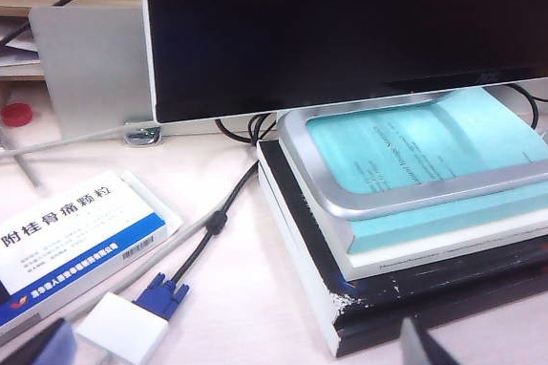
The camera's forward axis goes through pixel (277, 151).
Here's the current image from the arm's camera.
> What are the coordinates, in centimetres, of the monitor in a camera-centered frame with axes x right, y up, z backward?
(-0.2, 7.9, -25.4)
